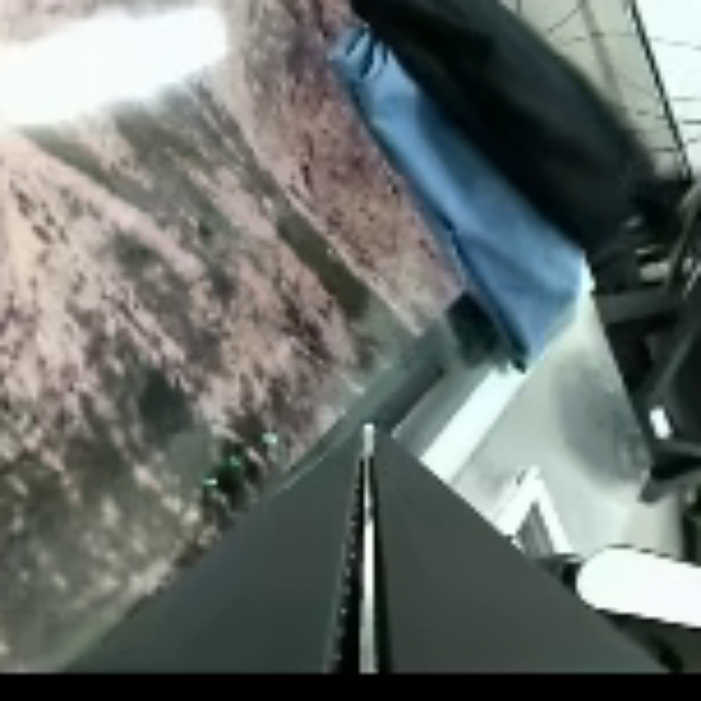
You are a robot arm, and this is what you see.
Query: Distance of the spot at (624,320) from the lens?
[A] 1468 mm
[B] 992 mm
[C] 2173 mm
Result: [C] 2173 mm
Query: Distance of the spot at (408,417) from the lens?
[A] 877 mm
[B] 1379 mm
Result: [A] 877 mm
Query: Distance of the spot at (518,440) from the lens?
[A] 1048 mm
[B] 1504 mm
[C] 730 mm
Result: [A] 1048 mm
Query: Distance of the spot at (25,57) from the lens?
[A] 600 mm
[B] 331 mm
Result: [A] 600 mm
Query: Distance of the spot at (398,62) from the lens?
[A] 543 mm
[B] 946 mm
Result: [B] 946 mm
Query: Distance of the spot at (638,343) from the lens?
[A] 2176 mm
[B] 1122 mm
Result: [A] 2176 mm
